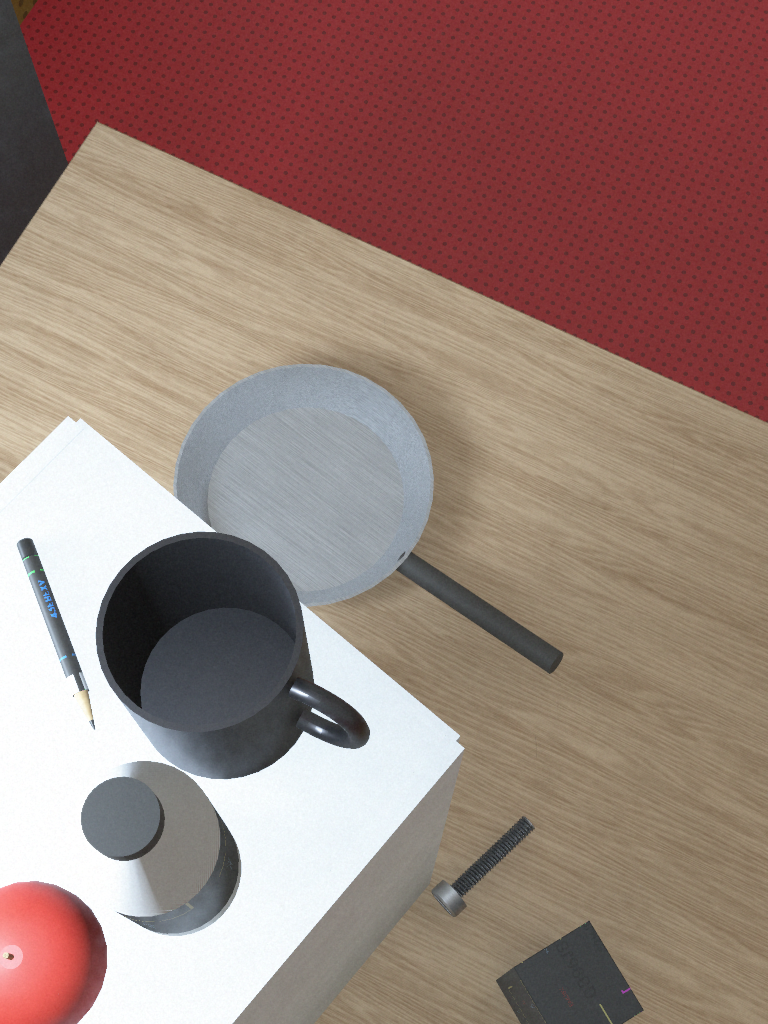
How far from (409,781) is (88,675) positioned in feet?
0.56

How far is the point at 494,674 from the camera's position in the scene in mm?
1383

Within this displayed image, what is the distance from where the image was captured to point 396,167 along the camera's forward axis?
91.96 inches

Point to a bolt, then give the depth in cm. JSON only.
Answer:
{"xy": [480, 868], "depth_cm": 130.3}

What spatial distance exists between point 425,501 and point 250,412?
19.5cm

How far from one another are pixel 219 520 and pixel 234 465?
0.187 ft

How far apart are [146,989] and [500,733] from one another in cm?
68.6

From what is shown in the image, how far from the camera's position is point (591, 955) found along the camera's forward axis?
3.665ft

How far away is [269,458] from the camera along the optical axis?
145.1 centimetres

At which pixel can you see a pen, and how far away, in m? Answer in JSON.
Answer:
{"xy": [55, 626], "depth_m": 0.765}

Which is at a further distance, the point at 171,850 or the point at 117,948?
the point at 117,948

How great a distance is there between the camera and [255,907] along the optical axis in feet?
2.38

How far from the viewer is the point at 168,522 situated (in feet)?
2.60

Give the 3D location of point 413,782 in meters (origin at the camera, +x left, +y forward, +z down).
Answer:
(-0.014, 0.747, 0.133)

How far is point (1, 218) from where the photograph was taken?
164.9cm

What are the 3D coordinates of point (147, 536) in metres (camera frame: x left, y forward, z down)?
(0.123, 0.791, 0.013)

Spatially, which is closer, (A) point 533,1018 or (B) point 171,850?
(B) point 171,850

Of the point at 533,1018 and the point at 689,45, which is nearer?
the point at 533,1018

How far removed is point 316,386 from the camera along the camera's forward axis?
4.765ft
